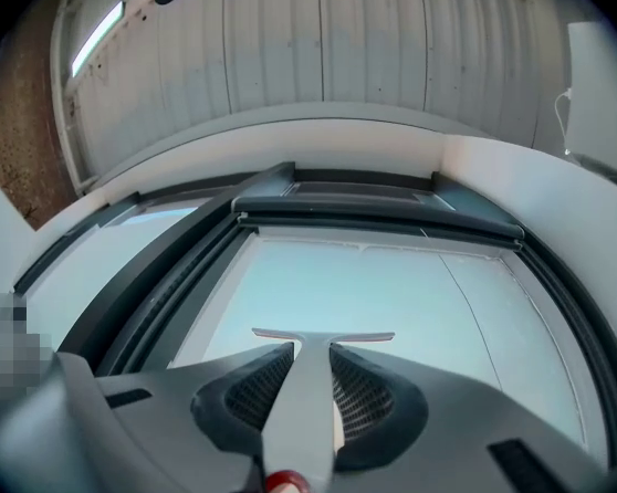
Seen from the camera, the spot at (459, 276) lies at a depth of 30.5 cm.
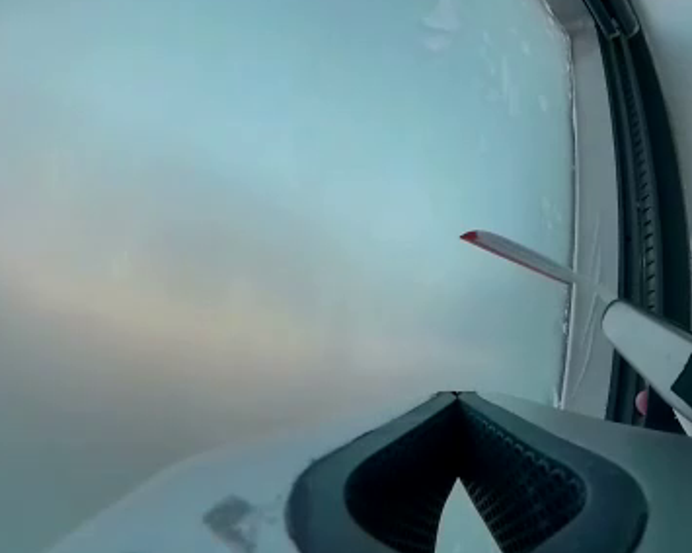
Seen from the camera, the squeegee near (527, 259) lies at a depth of 20.8 cm.
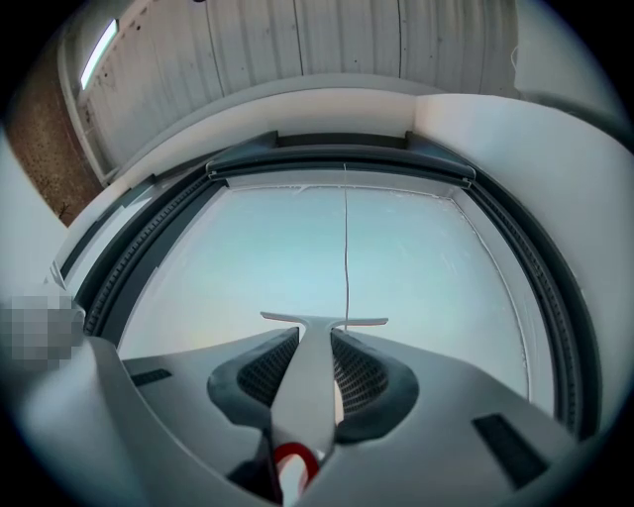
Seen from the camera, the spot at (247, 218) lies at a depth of 35.1 cm.
